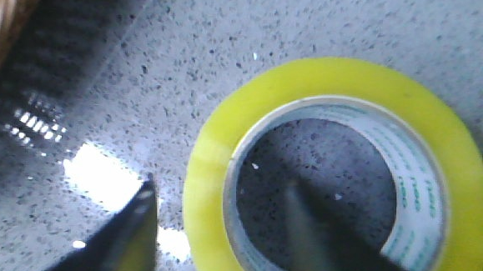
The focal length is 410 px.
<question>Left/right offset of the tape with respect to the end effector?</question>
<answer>0.077 m right, approximately.</answer>
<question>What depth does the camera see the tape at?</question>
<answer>I'd say 0.150 m.</answer>
